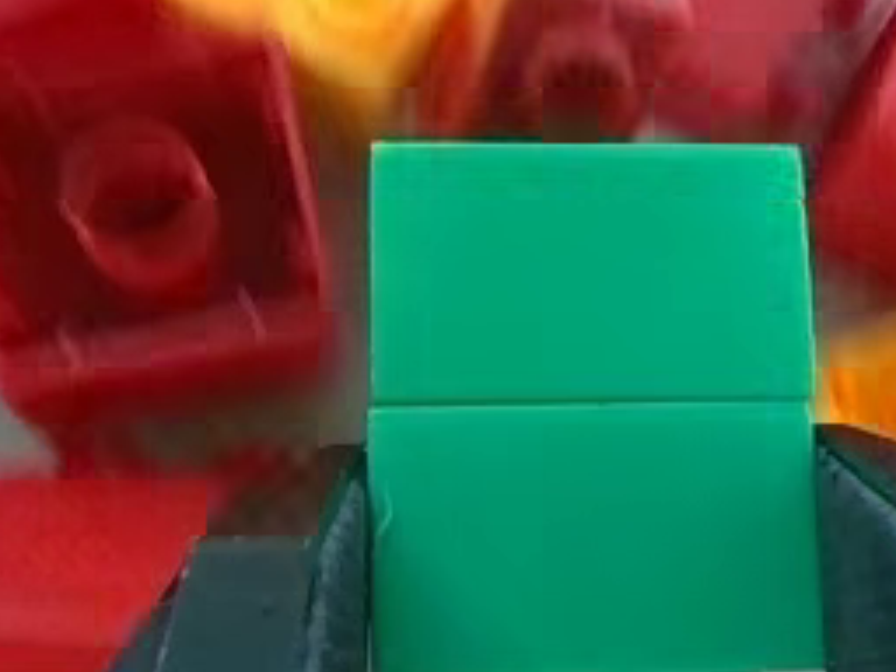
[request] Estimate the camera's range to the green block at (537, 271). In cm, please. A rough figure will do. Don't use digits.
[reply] Ten centimetres
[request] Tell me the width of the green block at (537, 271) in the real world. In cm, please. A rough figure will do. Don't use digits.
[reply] Two centimetres
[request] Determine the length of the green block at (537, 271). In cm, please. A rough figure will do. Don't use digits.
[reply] Three centimetres
